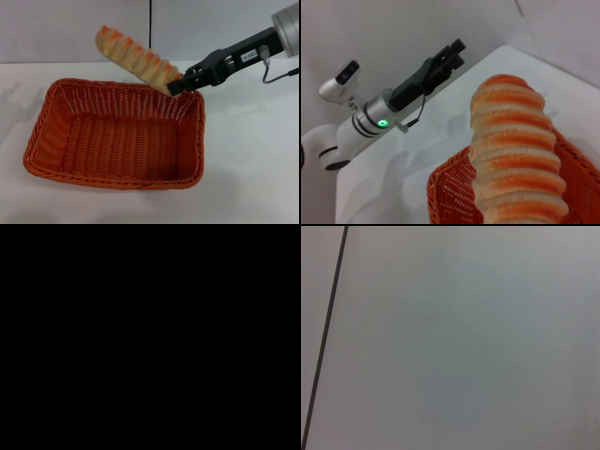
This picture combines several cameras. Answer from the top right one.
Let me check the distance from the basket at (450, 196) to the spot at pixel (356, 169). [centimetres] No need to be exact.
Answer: roughly 43 centimetres
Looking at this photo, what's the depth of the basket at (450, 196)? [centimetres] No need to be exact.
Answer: roughly 46 centimetres
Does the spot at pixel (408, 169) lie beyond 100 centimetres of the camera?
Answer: no
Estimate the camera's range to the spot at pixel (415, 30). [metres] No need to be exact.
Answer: roughly 0.90 metres
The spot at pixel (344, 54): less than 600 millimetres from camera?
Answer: no
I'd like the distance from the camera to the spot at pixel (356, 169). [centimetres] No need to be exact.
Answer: roughly 79 centimetres
